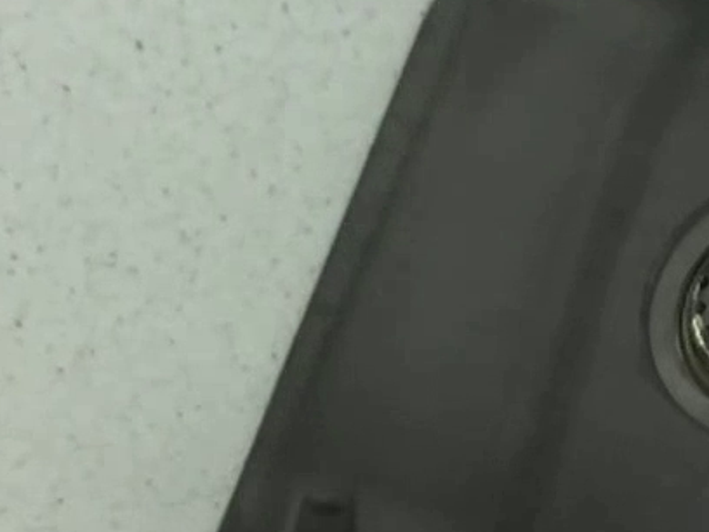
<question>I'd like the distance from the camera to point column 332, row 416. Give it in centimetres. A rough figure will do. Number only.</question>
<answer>39</answer>
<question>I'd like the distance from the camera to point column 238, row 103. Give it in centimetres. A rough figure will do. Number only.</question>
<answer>35</answer>
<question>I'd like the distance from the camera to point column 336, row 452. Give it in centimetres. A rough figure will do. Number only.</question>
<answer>40</answer>
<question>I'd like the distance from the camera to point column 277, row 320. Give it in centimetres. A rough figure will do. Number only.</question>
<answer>36</answer>
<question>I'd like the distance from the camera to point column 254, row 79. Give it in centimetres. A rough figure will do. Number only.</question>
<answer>34</answer>
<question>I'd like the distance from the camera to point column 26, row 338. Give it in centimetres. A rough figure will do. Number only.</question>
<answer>37</answer>
